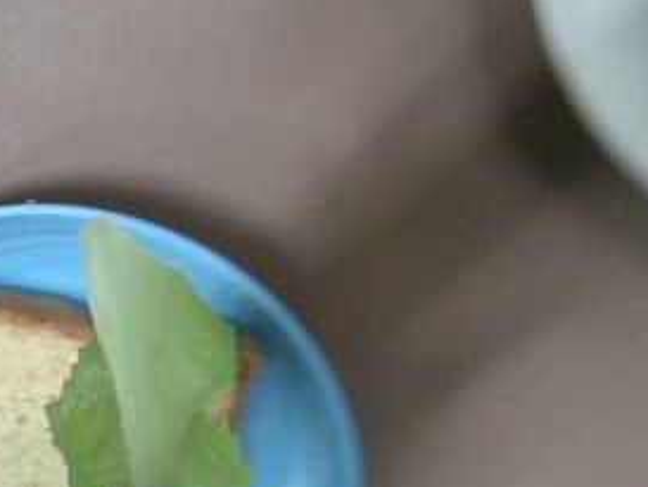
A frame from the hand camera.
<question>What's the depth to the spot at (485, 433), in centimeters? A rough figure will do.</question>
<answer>Depth: 34 cm.</answer>
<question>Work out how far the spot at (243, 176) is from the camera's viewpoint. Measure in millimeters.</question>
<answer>Estimated at 306 mm.</answer>
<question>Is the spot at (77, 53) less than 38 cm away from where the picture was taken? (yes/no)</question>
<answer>Yes</answer>
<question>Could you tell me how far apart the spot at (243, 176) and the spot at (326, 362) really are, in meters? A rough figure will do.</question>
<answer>Looks like 0.07 m.</answer>
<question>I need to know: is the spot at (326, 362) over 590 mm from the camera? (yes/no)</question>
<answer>No</answer>
